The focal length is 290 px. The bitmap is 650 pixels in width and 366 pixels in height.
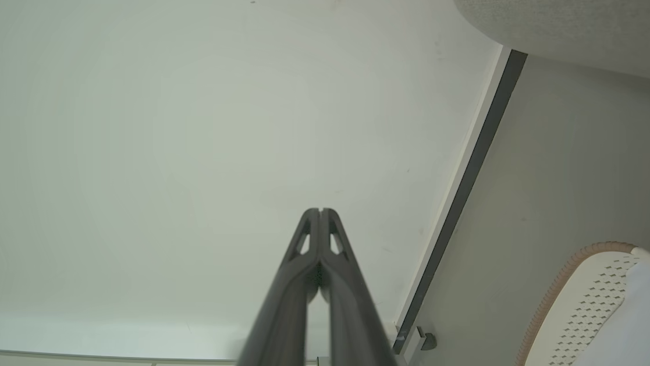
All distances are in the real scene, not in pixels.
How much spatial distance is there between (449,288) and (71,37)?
112.1cm

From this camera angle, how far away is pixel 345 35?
58.9 cm

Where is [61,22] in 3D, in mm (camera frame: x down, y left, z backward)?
(-311, 510, -539)

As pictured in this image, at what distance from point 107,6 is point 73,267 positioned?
0.75m

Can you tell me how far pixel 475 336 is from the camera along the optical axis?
0.72 m

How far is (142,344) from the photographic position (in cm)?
102.1

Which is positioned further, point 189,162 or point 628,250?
point 189,162

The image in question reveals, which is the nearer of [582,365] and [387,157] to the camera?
[582,365]

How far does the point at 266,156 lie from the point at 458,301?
68.3 cm

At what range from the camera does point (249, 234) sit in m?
0.82

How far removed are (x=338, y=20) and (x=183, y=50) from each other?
1.034 ft

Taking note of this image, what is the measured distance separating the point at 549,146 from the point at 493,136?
16.4cm

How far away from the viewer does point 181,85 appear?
614 mm

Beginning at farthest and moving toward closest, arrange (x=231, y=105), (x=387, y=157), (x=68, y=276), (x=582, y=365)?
(x=68, y=276), (x=387, y=157), (x=231, y=105), (x=582, y=365)

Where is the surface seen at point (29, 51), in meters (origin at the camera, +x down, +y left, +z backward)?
(-0.267, 0.598, -0.556)

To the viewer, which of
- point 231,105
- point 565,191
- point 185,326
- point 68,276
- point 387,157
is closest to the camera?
point 565,191

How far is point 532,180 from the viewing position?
1.949 ft

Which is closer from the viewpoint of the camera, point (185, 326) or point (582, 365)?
point (582, 365)

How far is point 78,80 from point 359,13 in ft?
1.95

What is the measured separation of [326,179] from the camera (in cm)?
74.8

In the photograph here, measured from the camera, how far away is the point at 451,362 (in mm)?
814

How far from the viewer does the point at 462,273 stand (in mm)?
805

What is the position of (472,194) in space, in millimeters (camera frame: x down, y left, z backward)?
(32, -409, -788)
